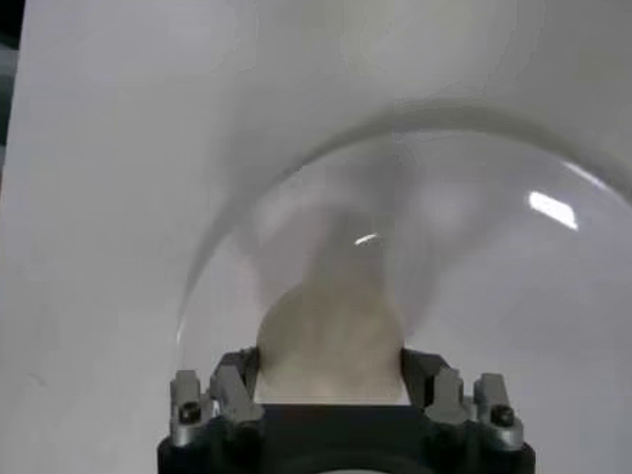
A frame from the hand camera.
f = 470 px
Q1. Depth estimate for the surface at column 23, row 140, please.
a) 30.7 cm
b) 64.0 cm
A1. a

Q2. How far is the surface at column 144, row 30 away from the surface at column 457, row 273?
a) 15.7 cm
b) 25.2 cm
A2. b

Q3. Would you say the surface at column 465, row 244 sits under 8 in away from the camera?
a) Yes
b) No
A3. b

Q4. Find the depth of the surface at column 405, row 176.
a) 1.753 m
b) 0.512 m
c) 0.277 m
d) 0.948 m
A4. c

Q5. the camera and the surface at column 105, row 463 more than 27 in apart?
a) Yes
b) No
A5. b

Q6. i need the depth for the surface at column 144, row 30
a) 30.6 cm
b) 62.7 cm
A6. a

